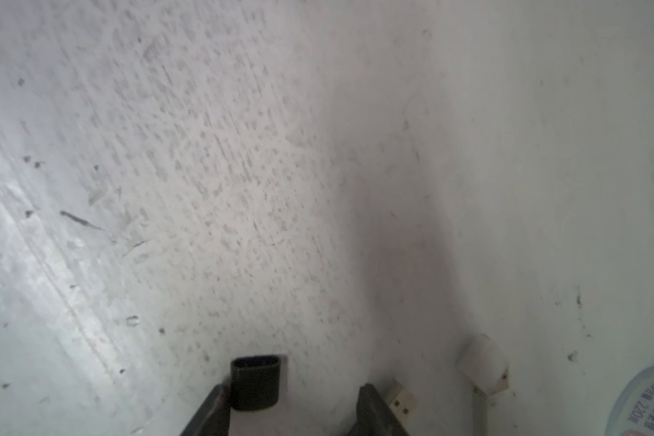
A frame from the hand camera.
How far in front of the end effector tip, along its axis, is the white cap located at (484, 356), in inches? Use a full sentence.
The axial distance from the jaws to the white cap located at (484, 356) is 1.1 inches.
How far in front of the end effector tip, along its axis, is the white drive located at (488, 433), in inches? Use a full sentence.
The axial distance from the jaws to the white drive located at (488, 433) is 0.6 inches.
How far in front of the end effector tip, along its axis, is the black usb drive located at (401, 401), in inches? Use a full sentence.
The axial distance from the jaws to the black usb drive located at (401, 401) is 0.5 inches.
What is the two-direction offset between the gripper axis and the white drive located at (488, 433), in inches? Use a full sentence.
The sideways and vertical offset from the gripper's axis to the white drive located at (488, 433) is 3.5 inches to the right and 1.7 inches down.
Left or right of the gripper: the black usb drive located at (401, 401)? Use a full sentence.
To line up with the black usb drive located at (401, 401), the gripper must shift right.
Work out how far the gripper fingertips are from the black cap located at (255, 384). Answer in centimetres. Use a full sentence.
The gap from the gripper tips to the black cap located at (255, 384) is around 1.5 centimetres.
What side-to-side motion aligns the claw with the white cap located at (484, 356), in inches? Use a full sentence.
Lining my fingers up with the white cap located at (484, 356) takes a sideways move of 3.4 inches to the right.
